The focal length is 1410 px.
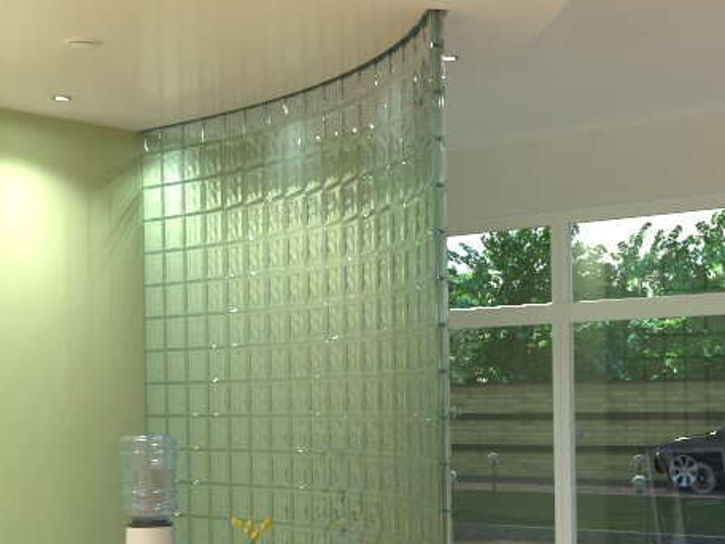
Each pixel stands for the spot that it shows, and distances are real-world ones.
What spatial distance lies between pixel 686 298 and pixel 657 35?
258 centimetres

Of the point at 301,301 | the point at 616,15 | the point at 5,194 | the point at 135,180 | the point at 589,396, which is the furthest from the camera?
the point at 589,396

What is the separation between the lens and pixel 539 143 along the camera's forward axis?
10.0 m

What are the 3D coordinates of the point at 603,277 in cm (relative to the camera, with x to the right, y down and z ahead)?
(168, 3, 975)

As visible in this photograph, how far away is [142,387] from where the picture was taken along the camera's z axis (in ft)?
29.0

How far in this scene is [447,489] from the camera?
19.7 feet

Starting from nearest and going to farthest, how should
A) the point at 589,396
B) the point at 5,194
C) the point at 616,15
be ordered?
the point at 616,15, the point at 5,194, the point at 589,396

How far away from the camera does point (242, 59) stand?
709cm

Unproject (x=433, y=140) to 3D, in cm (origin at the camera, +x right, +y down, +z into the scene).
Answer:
(31, -56, 612)

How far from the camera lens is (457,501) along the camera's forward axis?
1051 cm

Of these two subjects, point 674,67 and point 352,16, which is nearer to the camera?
point 352,16

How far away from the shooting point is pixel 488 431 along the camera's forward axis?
10344mm

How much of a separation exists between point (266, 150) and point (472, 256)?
9.43 feet

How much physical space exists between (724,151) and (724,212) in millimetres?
400

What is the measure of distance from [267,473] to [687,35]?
3285mm

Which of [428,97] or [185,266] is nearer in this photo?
[428,97]

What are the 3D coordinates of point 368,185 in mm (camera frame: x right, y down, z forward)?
(33, -429, 7159)

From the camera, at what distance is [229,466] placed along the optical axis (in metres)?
8.22

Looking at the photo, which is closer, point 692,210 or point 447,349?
point 447,349

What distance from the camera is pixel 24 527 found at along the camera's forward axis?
8.14m

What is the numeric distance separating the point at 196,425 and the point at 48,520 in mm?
1001

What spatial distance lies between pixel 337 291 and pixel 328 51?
126 cm

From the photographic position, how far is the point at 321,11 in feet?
20.4
